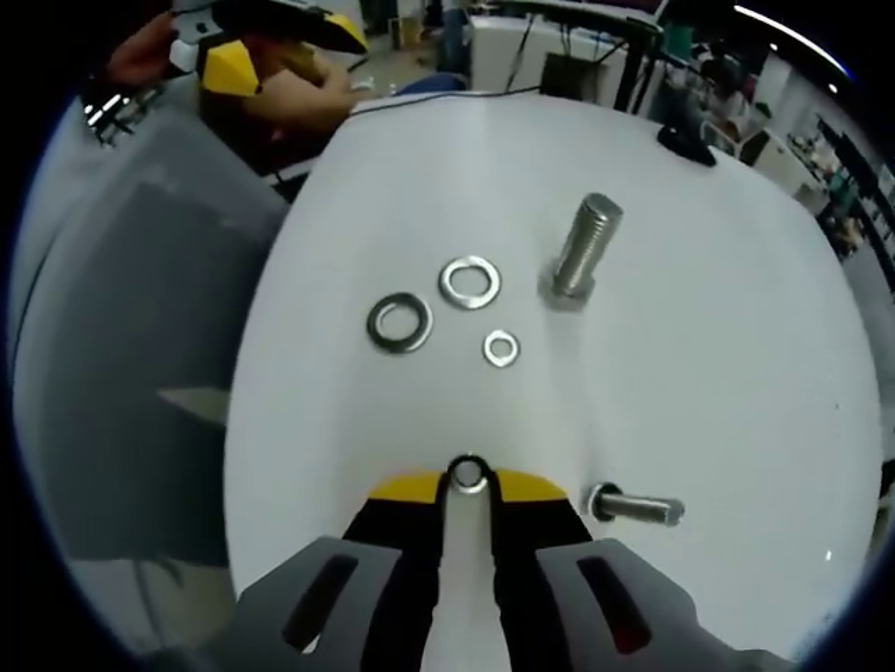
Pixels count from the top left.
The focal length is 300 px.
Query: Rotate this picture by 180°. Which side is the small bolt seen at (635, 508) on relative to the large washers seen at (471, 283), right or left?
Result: left
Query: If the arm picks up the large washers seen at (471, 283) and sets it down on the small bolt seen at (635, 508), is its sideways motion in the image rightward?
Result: yes
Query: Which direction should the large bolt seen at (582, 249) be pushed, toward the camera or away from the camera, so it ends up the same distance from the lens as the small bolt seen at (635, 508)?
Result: toward the camera
